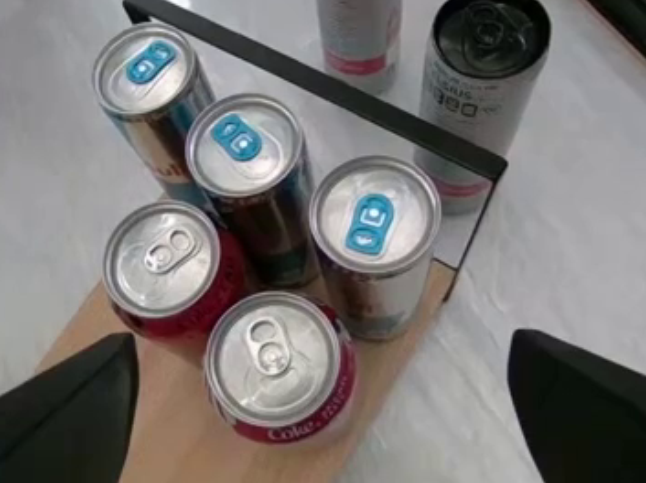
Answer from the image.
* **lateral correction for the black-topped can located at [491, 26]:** right
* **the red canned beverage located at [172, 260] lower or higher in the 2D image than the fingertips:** higher
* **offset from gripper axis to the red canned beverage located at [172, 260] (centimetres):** 5.2 left, 3.1 down
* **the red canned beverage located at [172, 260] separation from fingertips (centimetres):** 15.9
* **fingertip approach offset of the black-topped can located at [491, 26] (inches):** 8.4
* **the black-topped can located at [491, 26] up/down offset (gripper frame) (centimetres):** 6.5 up
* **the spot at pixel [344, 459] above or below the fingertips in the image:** below
